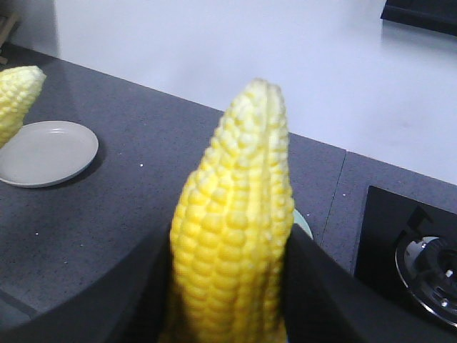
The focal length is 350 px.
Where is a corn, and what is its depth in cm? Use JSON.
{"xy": [233, 217], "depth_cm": 9.2}
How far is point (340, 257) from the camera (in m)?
0.602
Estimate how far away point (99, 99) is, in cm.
91.5
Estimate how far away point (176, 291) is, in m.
0.078
